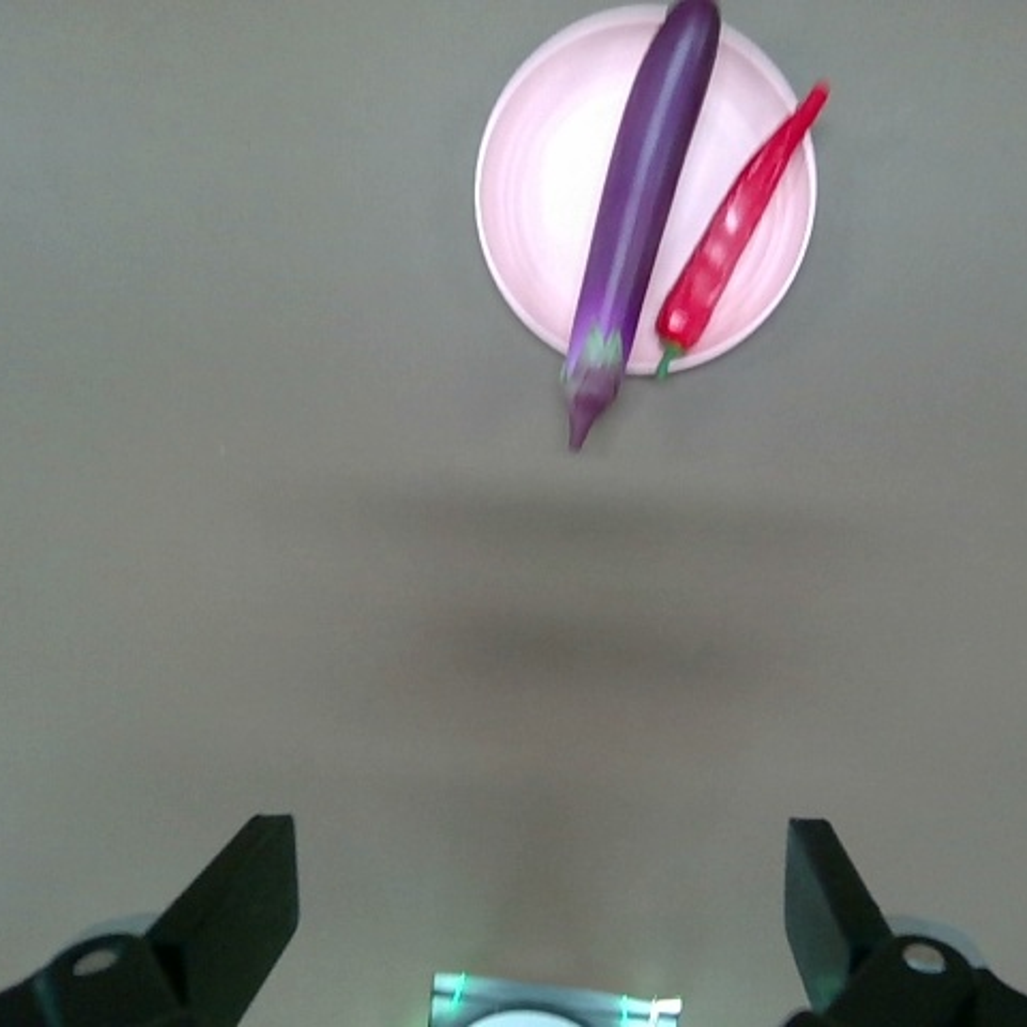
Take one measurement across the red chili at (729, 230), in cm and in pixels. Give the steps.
Real size ≈ 15.4 cm
Endpoints: (661, 359), (792, 113)
Size in the image = √((792 - 661)² + (359 - 113)²) = 279 px
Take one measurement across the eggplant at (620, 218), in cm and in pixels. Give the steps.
Real size ≈ 3.7 cm
Endpoints: (598, 212), (661, 230)
Size in the image = √((661 - 598)² + (230 - 212)²) = 66 px
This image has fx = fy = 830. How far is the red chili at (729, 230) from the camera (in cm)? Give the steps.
Depth = focal length · real size / size in the image = 830 · 15.4 / 279 = 45.8 cm
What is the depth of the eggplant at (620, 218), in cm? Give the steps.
Depth = focal length · real size / size in the image = 830 · 3.7 / 66 = 46.5 cm
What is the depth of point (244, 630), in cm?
58.5
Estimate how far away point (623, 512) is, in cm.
55.0
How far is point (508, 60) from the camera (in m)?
0.490
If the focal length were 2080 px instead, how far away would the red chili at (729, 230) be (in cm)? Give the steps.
Depth = focal length · real size / size in the image = 2080 · 15.4 / 279 = 114.8 cm
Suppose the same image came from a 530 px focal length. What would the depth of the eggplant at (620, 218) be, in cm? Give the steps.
Depth = focal length · real size / size in the image = 530 · 3.7 / 66 = 29.7 cm
